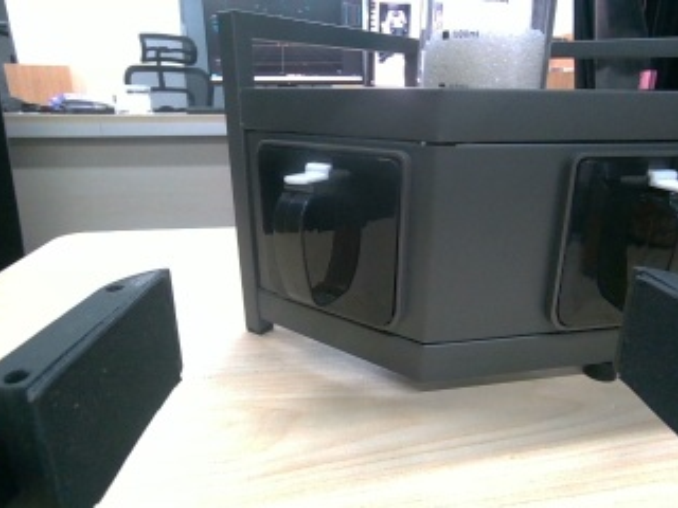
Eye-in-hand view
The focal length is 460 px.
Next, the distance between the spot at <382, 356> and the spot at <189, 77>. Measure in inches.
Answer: Around 107.2 inches.
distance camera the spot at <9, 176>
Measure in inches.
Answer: Around 39.6 inches.
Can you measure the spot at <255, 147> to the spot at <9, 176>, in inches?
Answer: Around 42.3 inches.
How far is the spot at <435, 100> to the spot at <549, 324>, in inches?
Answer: Around 3.6 inches.
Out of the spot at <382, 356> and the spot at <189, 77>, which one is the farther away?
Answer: The spot at <189, 77>.
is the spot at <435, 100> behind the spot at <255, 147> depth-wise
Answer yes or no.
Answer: No.
